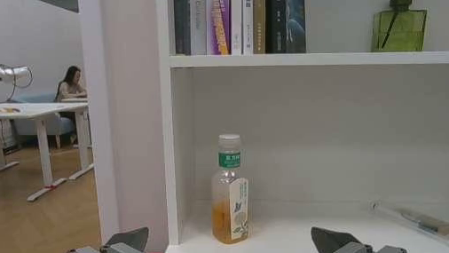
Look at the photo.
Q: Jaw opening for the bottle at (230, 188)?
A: The span of the bottle at (230, 188) from edge to edge is 66 mm.
